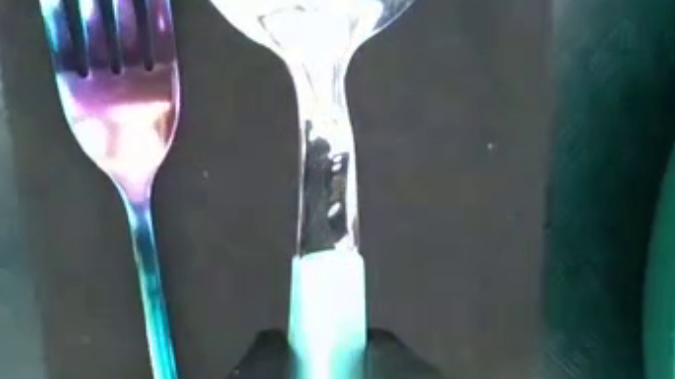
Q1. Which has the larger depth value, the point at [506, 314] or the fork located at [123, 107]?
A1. The point at [506, 314].

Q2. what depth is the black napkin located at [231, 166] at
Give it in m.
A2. 0.152 m.

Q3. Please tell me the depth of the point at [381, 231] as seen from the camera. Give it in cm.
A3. 16.5 cm.

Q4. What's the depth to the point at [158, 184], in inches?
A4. 5.8 in.

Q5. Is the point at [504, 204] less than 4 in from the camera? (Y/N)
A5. N.

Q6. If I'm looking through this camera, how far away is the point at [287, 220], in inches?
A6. 6.2 in.

